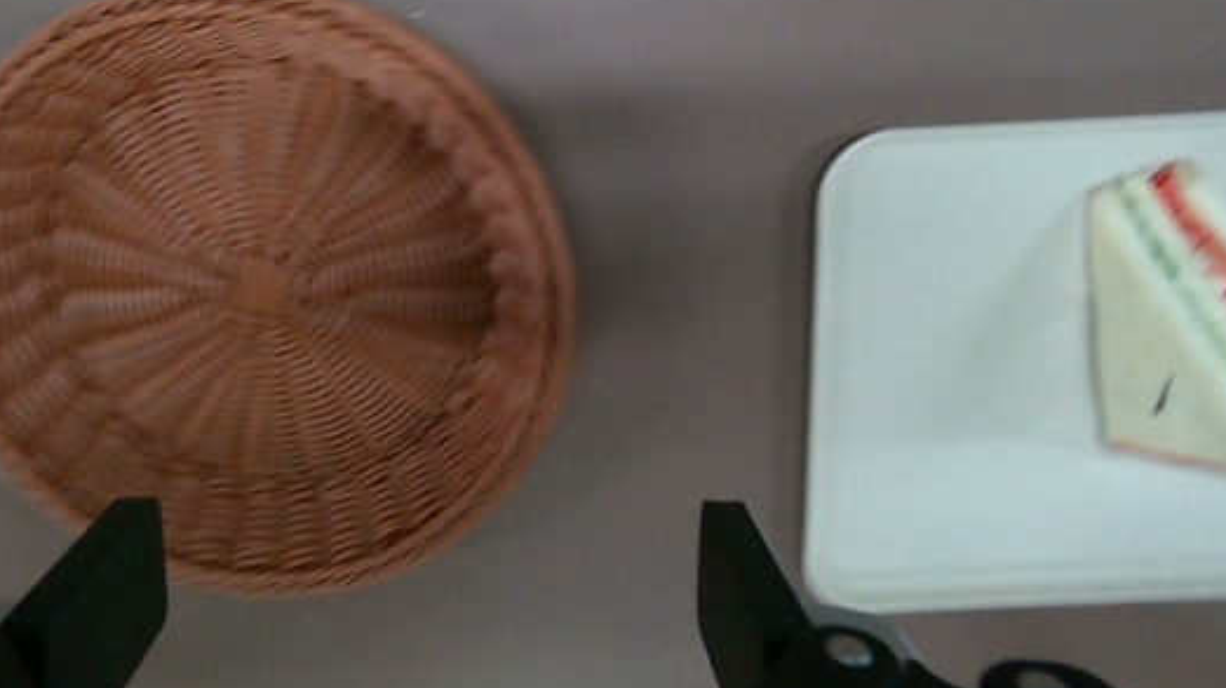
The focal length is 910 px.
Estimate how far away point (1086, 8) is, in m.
0.42
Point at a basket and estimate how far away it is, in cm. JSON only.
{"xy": [243, 280], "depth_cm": 44.3}
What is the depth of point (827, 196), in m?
0.44
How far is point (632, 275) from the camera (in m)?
0.46
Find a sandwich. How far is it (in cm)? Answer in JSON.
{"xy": [1177, 315], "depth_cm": 40.3}
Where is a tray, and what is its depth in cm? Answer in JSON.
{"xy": [947, 351], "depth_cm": 46.2}
